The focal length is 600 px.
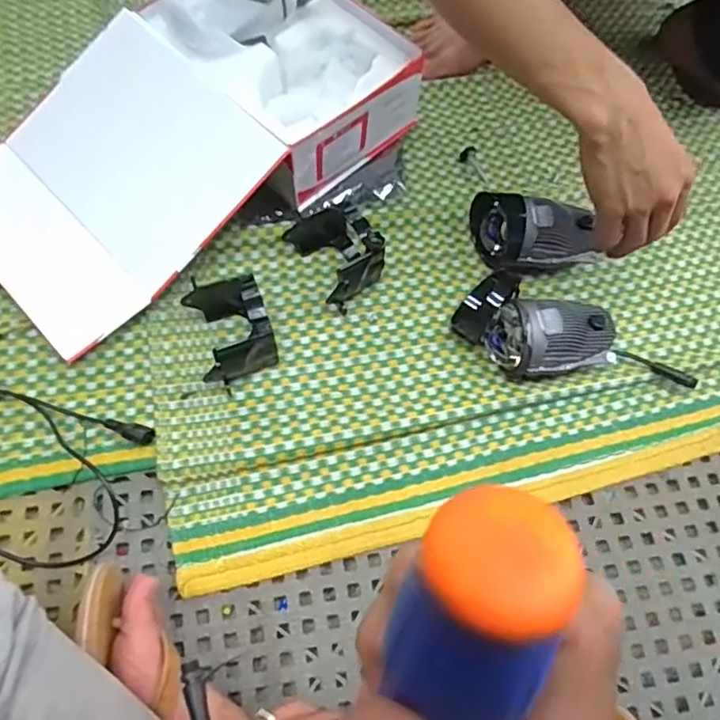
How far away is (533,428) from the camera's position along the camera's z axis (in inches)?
24.17

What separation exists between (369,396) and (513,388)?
14.8cm

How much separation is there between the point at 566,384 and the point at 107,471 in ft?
1.506

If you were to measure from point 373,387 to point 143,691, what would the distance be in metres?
0.329

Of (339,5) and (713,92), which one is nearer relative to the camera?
(339,5)

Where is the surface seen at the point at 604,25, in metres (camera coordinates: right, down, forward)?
(0.368, -0.502, 0.907)

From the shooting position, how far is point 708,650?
0.533 metres

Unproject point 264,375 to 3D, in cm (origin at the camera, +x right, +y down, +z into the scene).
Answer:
(-9.8, 1.6, 61.9)

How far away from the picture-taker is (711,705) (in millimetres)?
512

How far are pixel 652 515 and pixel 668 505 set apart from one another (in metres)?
0.021

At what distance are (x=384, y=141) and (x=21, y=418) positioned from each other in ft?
1.658

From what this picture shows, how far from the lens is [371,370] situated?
62.8 cm

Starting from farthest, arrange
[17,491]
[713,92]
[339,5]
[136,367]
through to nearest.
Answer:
[713,92]
[339,5]
[136,367]
[17,491]

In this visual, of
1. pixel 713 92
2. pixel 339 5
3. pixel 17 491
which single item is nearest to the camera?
pixel 17 491

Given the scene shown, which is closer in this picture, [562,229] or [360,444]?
[360,444]

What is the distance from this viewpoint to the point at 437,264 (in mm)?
692

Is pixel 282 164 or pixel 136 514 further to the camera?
pixel 282 164

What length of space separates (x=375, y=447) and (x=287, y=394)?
0.341 feet

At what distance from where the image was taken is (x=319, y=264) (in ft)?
2.225

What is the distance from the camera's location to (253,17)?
730 mm

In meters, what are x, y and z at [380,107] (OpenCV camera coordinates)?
(0.023, -0.286, 0.683)

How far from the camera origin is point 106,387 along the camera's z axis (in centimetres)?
60.7

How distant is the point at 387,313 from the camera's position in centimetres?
65.9
